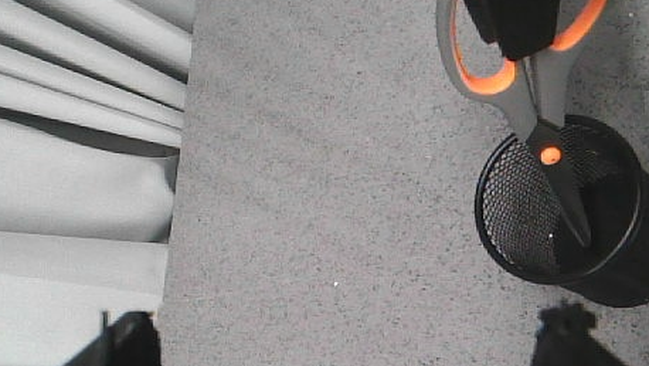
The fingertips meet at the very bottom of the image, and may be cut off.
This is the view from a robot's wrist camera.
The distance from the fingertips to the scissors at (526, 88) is 8.9 in.
